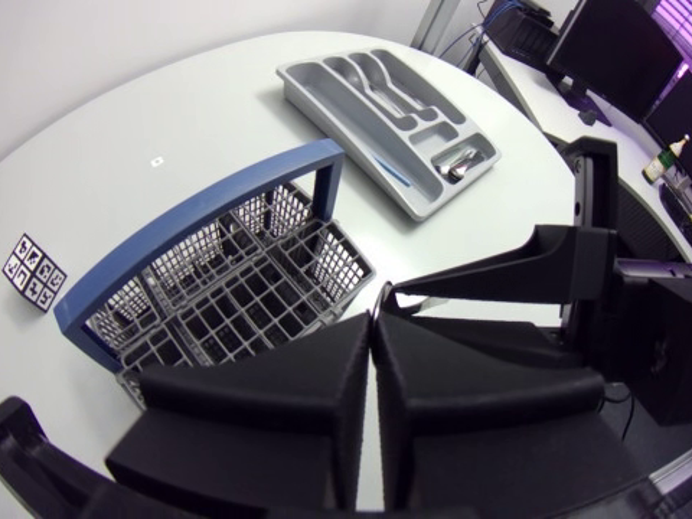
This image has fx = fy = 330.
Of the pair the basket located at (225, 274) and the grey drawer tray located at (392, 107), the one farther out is the grey drawer tray.
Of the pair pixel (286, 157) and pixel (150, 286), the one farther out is pixel (150, 286).
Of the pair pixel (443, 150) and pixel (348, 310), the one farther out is pixel (443, 150).
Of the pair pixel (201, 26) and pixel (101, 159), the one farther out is pixel (201, 26).
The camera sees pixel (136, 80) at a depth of 47.9 centimetres.
